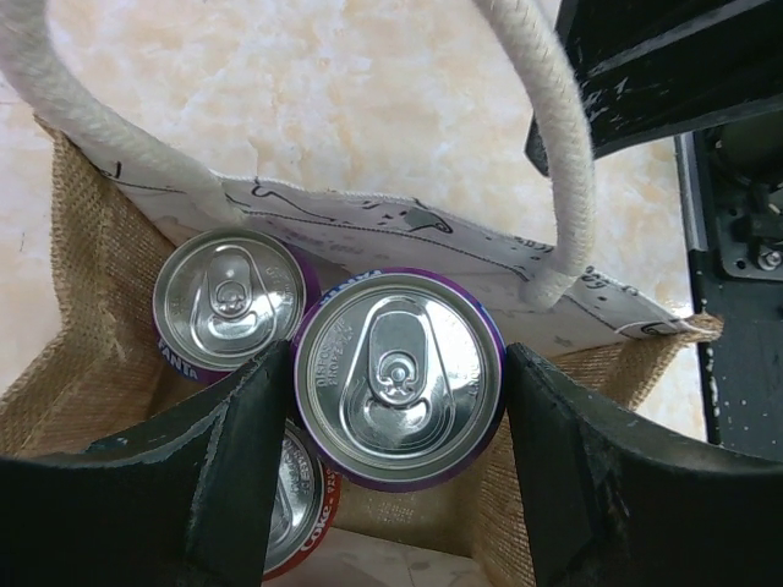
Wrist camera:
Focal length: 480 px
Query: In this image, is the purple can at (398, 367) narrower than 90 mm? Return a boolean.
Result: True
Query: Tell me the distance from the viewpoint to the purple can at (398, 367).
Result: 125 mm
